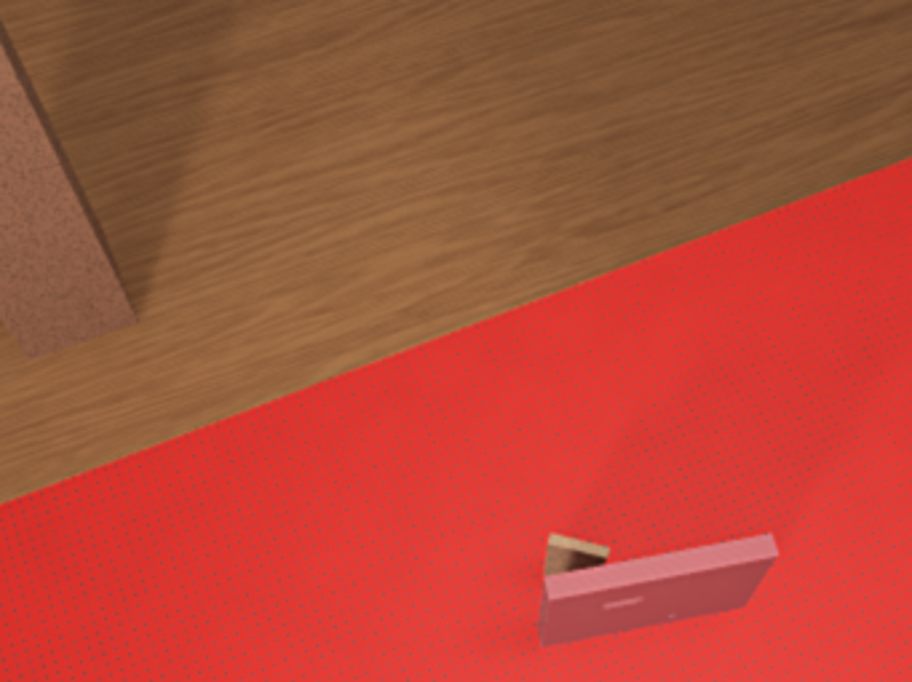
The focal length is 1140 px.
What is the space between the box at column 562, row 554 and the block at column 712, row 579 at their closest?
2.7 cm.

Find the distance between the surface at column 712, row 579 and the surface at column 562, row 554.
14.4 cm.

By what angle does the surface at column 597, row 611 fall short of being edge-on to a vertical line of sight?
0°.

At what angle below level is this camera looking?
58°.

